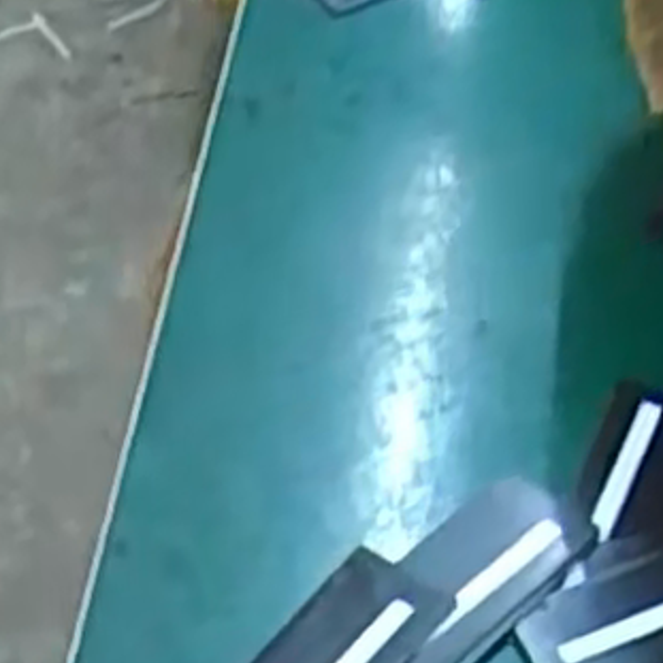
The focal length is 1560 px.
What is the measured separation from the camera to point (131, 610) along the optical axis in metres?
0.385

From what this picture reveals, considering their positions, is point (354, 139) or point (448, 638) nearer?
point (448, 638)

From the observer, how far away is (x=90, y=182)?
1626mm

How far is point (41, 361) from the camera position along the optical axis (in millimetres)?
1421

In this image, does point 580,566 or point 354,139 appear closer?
point 580,566

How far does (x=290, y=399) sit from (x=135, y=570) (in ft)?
0.232

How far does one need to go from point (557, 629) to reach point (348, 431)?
0.080m

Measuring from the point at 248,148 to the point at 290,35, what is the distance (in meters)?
0.048

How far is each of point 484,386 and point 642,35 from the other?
0.139m

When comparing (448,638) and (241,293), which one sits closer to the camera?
(448,638)

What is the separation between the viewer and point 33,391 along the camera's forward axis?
1405mm

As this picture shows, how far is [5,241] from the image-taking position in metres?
1.467

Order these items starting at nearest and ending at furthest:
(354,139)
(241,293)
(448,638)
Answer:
(448,638) < (241,293) < (354,139)

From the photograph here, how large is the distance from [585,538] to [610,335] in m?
0.074

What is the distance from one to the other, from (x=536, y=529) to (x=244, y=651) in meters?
0.084

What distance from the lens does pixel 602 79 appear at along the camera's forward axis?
0.538m

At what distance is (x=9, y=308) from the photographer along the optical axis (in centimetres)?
145.9

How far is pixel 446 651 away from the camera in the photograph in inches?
15.00

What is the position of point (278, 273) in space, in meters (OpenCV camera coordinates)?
(-0.016, -0.017, 0.471)

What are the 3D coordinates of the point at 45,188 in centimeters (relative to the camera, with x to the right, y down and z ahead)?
(-29.1, -14.6, 158.8)

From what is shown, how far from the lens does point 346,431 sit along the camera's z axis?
1.401ft

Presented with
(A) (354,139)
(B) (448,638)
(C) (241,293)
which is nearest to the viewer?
(B) (448,638)

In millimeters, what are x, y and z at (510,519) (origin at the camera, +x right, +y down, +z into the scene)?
(47, 49, 412)
